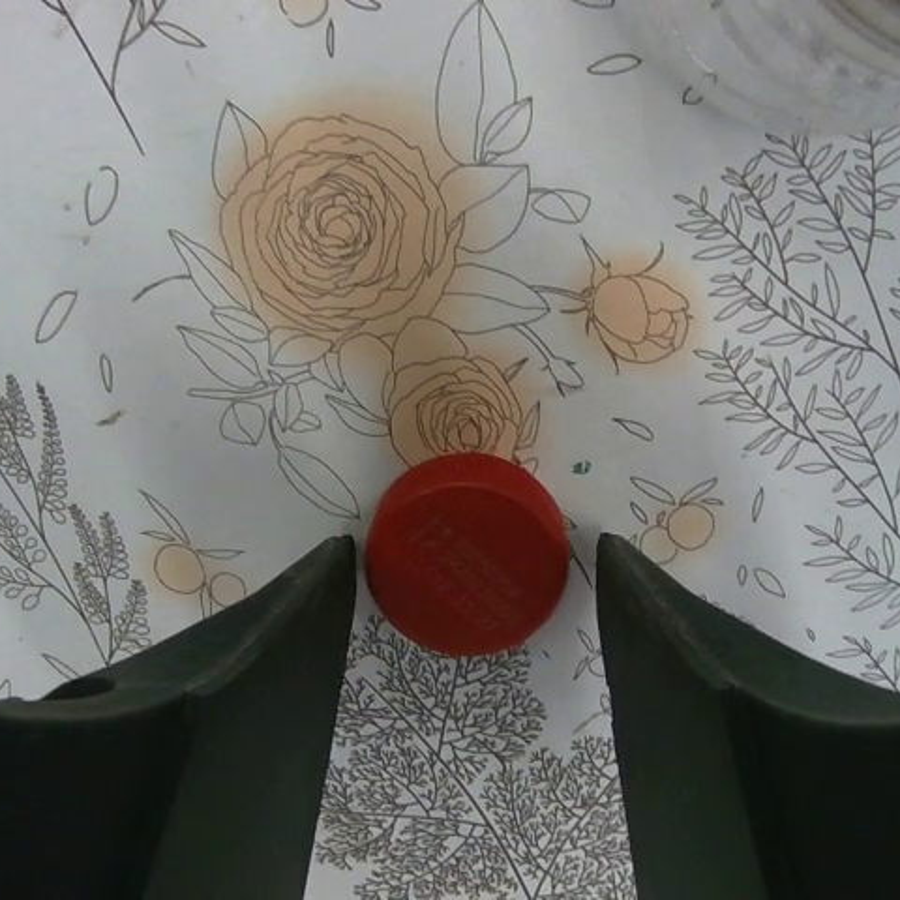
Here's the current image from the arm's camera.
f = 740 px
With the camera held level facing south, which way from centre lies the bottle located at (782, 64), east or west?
west
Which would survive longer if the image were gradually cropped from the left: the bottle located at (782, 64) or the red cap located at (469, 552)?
the bottle
